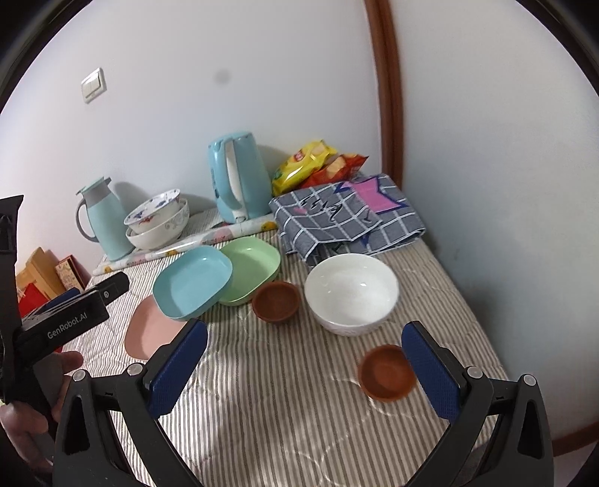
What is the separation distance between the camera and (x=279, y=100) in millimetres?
505

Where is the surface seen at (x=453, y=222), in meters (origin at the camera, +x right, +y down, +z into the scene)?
(0.352, -0.078, 0.458)

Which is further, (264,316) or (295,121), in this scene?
(295,121)

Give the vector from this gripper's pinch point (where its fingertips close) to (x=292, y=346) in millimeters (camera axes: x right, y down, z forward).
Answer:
(-17, 91, 175)

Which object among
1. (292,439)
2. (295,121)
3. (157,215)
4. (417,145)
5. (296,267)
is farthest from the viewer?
(295,121)

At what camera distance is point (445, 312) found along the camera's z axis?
0.984 feet

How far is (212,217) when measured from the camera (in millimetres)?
606

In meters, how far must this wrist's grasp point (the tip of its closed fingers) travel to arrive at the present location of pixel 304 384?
0.18

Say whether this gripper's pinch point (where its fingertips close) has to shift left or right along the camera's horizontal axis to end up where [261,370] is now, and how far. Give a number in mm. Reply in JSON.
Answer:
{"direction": "left", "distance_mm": 58}

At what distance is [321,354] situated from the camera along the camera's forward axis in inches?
11.38

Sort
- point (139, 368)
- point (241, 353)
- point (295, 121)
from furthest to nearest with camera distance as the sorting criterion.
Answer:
point (295, 121) → point (241, 353) → point (139, 368)

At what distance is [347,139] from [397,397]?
0.63 meters

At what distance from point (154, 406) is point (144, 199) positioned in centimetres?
72.8

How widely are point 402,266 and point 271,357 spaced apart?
26.4 cm

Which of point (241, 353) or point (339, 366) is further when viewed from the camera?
point (241, 353)

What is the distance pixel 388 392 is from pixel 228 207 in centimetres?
44.9

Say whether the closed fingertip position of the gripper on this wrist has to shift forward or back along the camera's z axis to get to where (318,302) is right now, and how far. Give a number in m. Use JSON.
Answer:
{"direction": "forward", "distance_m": 0.178}

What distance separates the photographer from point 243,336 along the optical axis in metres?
0.33

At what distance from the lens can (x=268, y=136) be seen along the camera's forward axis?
563 mm

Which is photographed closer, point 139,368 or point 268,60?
point 139,368

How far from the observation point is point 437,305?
0.31 metres

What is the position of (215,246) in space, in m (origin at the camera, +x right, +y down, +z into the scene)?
(-0.203, -0.020, 0.501)

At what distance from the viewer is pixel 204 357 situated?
0.30 m

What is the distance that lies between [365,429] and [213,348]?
0.801 ft

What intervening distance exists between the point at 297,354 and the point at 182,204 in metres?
0.51

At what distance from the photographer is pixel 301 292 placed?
14.65 inches

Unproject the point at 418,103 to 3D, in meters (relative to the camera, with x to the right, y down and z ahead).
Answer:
(0.282, -0.375, 0.429)
